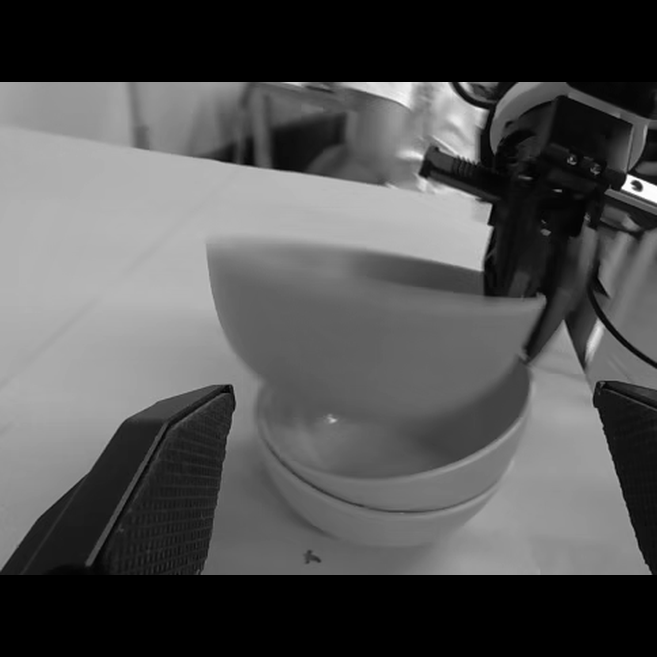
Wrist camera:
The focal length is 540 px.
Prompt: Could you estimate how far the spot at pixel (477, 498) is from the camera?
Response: 220 millimetres

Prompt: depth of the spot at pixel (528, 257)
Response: 224 millimetres

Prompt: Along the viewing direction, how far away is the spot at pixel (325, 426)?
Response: 294 millimetres

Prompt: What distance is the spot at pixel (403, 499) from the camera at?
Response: 207 millimetres

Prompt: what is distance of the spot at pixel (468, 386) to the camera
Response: 187 millimetres

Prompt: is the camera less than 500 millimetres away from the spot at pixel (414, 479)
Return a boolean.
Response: True

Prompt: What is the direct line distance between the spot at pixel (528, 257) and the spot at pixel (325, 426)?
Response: 140 millimetres

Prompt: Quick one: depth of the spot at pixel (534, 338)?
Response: 227 millimetres

